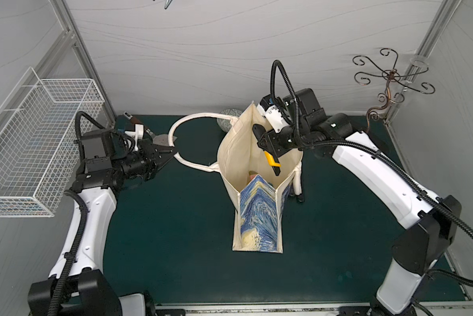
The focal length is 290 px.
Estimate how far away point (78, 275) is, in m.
0.414
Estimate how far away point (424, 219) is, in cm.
45.7
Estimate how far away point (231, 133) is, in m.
0.817
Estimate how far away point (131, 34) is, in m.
0.963
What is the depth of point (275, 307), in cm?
78.4
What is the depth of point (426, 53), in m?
1.021
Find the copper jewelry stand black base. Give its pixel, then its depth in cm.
(393, 74), 91.2 cm
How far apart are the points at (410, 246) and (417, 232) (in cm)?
4.1
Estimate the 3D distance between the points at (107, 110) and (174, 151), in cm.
60.5
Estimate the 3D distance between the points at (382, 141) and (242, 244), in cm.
69.1
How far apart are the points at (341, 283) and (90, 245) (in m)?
0.680
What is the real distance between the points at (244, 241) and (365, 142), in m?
0.498
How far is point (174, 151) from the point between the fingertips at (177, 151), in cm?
1.2
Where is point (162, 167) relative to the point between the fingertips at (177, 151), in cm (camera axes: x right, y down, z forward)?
-2.9, 4.0, -4.1
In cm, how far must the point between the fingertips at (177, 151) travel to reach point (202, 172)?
9.8
